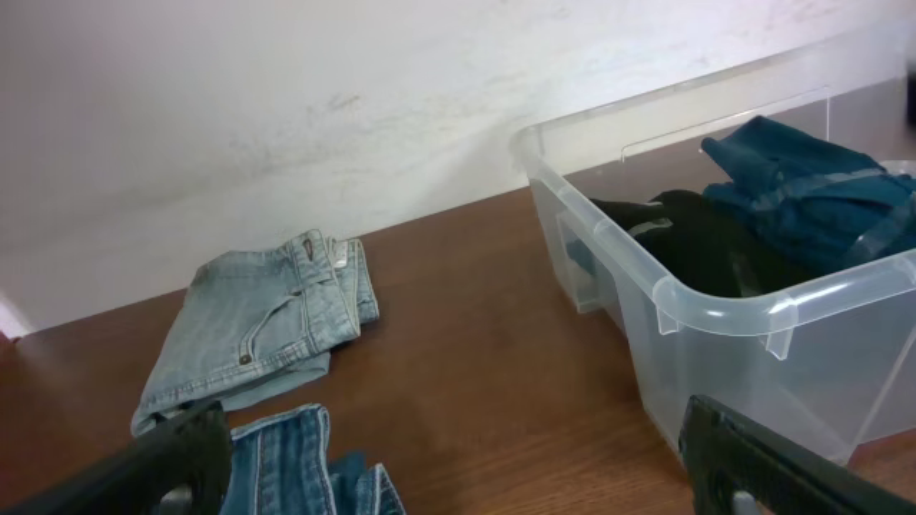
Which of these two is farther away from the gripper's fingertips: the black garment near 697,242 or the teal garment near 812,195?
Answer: The teal garment.
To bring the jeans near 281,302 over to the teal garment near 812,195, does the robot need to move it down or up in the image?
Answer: Up.
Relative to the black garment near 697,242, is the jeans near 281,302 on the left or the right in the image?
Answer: Left.
